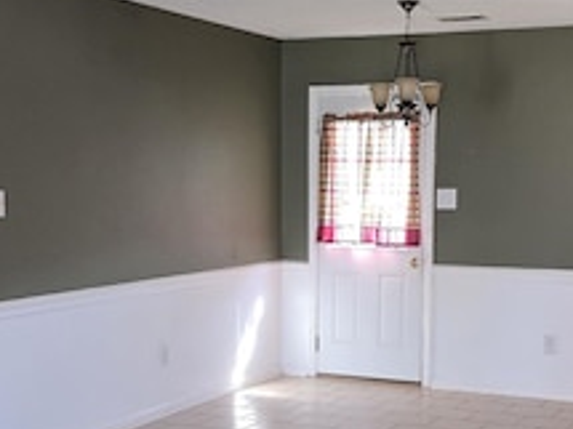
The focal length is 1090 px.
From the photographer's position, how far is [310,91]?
24.9 feet

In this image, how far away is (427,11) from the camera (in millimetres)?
6255

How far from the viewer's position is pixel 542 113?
6831 millimetres

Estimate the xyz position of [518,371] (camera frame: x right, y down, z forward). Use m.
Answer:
(1.50, 1.02, 6.97)

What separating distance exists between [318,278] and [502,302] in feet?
4.34

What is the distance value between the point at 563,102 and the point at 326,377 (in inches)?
97.1

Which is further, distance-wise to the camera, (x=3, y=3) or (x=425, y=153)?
(x=425, y=153)

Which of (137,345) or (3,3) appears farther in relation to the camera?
(137,345)

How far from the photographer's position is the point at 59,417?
5.46 m

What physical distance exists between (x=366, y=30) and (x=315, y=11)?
88 centimetres

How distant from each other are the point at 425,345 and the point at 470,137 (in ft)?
4.64

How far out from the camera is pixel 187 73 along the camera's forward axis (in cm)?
650

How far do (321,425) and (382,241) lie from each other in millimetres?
1665

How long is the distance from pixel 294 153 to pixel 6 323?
3.07 m

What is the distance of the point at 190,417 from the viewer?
6292 millimetres

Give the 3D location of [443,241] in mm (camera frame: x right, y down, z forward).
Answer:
(1041, 180, 7182)

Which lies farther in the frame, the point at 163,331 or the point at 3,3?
the point at 163,331

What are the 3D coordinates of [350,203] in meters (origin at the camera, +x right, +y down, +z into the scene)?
(0.44, -0.07, 7.44)

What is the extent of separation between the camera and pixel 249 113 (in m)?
7.24

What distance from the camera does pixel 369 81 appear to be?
7.36 m

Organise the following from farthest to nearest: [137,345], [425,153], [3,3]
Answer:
[425,153], [137,345], [3,3]

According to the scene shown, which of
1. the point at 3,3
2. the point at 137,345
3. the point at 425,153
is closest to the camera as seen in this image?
the point at 3,3

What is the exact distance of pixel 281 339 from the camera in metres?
7.70
